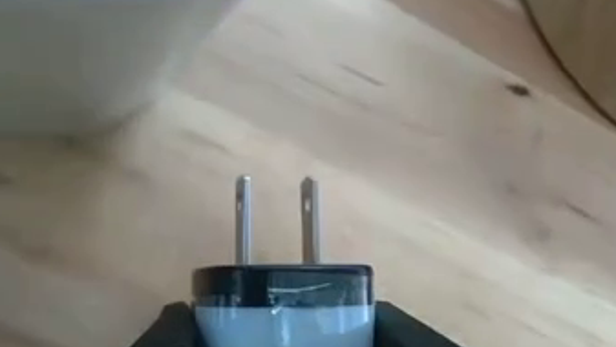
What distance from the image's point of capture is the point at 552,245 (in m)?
0.160

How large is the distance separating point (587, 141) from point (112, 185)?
0.413 ft

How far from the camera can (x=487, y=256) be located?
0.498 ft

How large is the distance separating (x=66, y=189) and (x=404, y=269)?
0.260ft

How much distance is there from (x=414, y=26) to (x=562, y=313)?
82mm

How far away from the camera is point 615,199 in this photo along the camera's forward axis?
17.0 centimetres

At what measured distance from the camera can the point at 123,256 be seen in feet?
0.389

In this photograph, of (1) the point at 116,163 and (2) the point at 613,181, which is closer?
(1) the point at 116,163

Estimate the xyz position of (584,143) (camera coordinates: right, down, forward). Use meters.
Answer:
(0.073, -0.008, 0.169)

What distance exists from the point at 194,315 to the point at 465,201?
0.083m

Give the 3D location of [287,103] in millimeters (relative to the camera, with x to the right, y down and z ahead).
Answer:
(-5, -16, 139)

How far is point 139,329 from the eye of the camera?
117 millimetres

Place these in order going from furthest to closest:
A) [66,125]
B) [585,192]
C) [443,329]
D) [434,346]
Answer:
[585,192], [443,329], [66,125], [434,346]

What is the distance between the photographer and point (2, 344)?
107 mm

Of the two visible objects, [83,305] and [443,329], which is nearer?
[83,305]

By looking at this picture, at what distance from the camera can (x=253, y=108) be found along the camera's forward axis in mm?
136

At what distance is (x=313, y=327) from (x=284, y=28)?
79 millimetres

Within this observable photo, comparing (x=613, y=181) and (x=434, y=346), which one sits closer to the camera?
(x=434, y=346)

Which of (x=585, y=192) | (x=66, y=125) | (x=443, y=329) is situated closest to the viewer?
(x=66, y=125)

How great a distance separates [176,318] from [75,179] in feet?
0.140

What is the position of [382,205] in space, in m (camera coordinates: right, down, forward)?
(0.017, 0.008, 0.144)

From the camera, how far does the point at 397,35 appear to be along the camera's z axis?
153mm

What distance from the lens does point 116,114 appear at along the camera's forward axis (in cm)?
11.5
